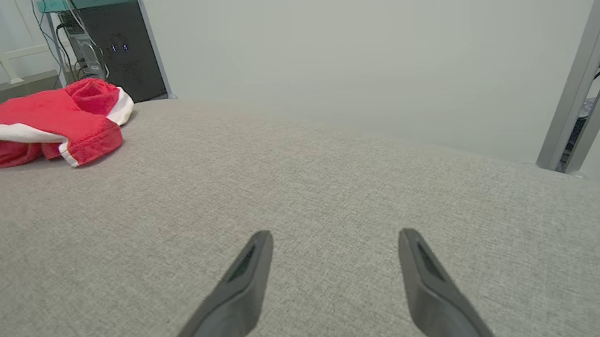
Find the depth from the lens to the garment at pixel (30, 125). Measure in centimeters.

30.9cm.

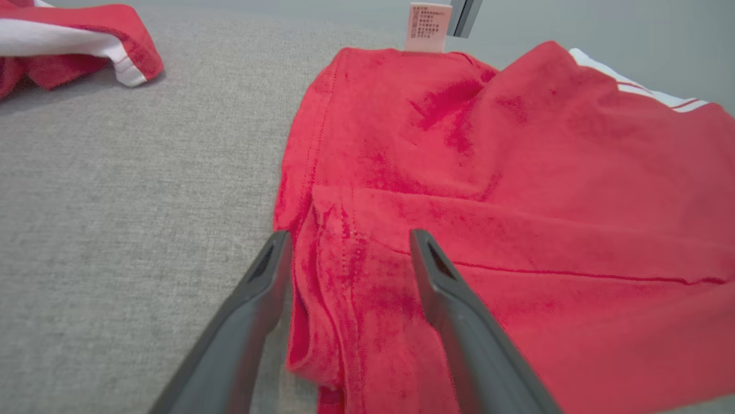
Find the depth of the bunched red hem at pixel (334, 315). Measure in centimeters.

10.1cm.

